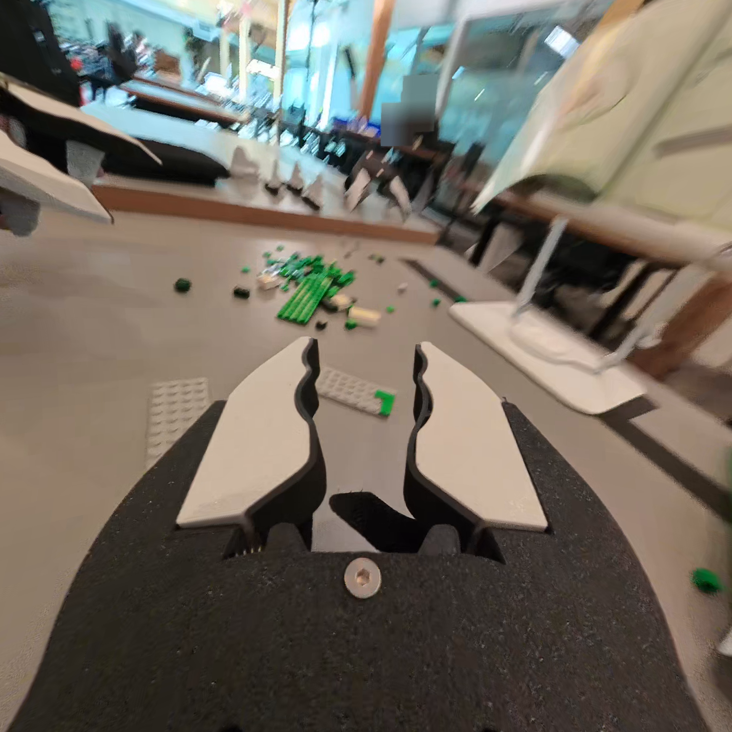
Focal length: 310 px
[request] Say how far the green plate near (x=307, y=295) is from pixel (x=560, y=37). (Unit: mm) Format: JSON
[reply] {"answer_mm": 5325}
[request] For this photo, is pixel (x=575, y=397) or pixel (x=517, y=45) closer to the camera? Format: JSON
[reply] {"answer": "pixel (x=575, y=397)"}
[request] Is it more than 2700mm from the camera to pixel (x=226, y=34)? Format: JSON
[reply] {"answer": true}
